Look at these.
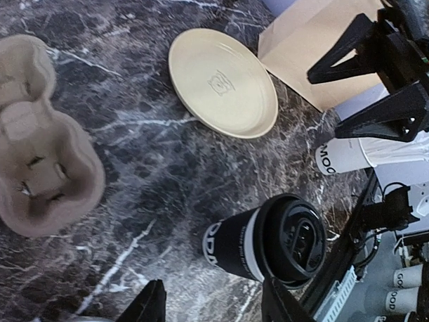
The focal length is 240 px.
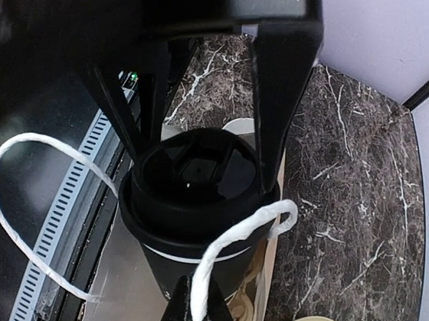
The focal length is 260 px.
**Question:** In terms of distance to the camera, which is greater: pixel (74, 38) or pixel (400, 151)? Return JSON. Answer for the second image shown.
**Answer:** {"value": "pixel (400, 151)"}

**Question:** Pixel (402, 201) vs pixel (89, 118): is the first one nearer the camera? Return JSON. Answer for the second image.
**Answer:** {"value": false}

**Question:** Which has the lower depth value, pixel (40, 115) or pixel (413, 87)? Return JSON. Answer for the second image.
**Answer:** {"value": "pixel (40, 115)"}

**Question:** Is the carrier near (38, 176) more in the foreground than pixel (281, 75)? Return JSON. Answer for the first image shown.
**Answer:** {"value": true}

